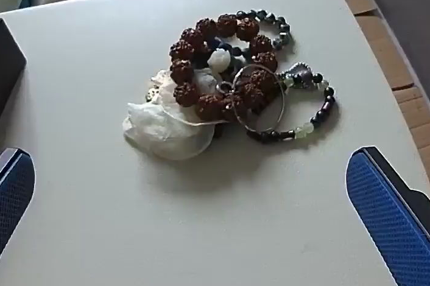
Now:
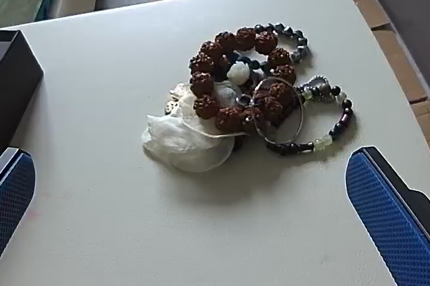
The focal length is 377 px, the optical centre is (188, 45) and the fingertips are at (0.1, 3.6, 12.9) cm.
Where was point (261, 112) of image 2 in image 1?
[241, 100]
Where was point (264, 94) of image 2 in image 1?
[244, 81]
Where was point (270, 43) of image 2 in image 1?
[251, 30]
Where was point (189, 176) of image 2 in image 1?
[170, 164]
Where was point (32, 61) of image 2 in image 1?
[15, 49]
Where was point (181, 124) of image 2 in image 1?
[161, 112]
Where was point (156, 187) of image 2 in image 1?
[137, 176]
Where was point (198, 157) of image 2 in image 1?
[179, 145]
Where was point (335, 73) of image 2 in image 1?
[318, 61]
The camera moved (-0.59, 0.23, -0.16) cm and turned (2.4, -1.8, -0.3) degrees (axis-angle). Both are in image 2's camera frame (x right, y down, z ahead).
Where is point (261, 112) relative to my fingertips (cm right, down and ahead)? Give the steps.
In image 1: (241, 100)
Lens distortion: small
Without the rotation = (241, 100) rotated by (-2.4, 1.8, 0.3) degrees = (253, 117)
Parallax in x = 253 - 261 = -8 px, too small to triangulate
Estimated depth ≈ 26.4 cm
Right of the camera ≈ 5.3 cm
Down from the camera ≈ 4.9 cm
From the fingertips = (right, down, depth) - fingertips = (5.3, 4.9, 26.4) - (0.1, 3.6, 12.9) = (5.2, 1.3, 13.5) cm
Between the fingers? no
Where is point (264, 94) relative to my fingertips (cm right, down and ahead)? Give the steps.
In image 1: (244, 81)
Lens distortion: small
Without the rotation = (244, 81) rotated by (-2.4, 1.8, 0.3) degrees = (256, 98)
Parallax in x = 256 - 264 = -8 px, too small to triangulate
Estimated depth ≈ 27.9 cm
Right of the camera = (x - centre x) * depth / focal length = (264 - 188) * 27.9 / 377 = 5.6 cm
Down from the camera = (y - centre y) * depth / focal length = (94 - 45) * 27.9 / 377 = 3.6 cm
From the fingertips = (right, down, depth) - fingertips = (5.6, 3.6, 27.9) - (0.1, 3.6, 12.9) = (5.5, 0.0, 15.0) cm
Between the fingers? no
